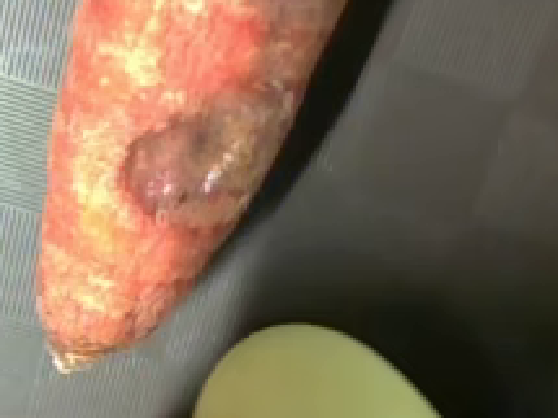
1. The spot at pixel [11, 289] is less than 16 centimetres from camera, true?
Yes.
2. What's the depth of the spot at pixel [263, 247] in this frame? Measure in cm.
About 8.4 centimetres from the camera.
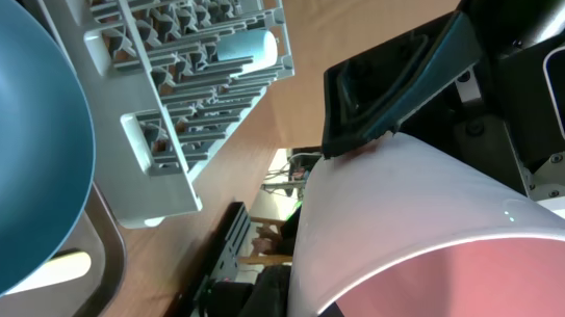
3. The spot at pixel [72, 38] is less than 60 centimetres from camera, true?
Yes.
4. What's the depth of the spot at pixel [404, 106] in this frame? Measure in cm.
About 10.4 centimetres from the camera.
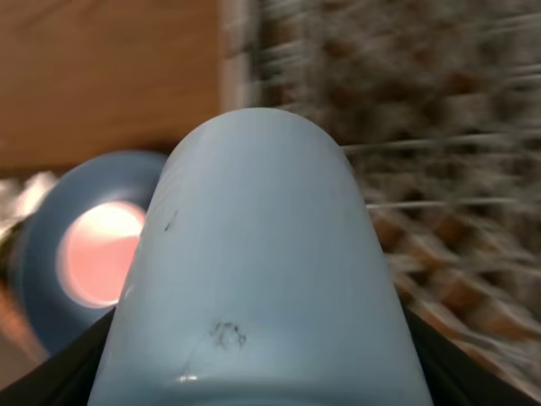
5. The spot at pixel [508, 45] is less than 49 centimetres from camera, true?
Yes.
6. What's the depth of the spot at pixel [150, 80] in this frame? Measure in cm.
About 40.4 centimetres from the camera.
